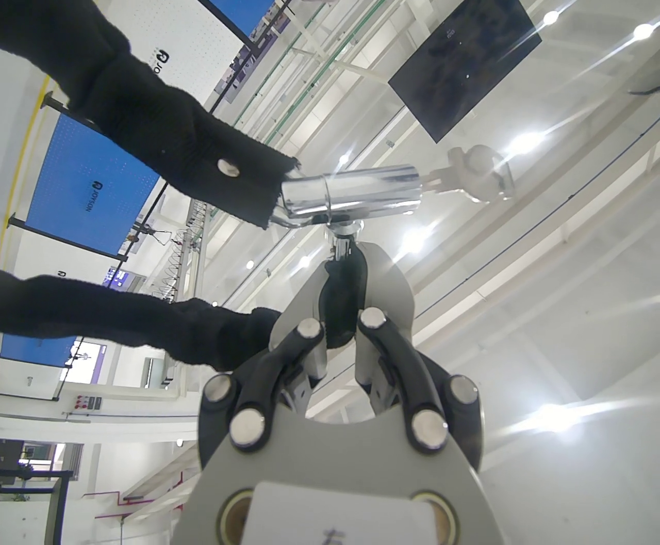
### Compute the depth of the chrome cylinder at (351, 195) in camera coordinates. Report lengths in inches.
~4.0 inches

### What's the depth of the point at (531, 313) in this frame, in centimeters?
~342.1 centimeters

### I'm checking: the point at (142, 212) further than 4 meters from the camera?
No

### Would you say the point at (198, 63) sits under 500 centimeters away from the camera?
Yes

